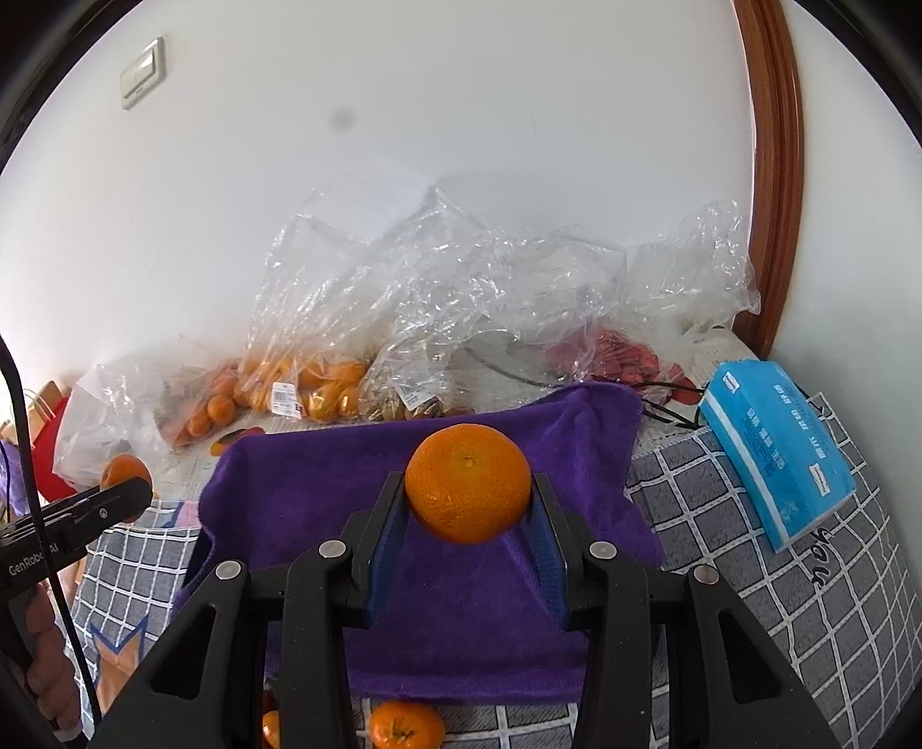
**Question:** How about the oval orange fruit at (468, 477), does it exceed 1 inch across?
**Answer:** Yes

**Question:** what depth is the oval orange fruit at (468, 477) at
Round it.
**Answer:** 10 centimetres

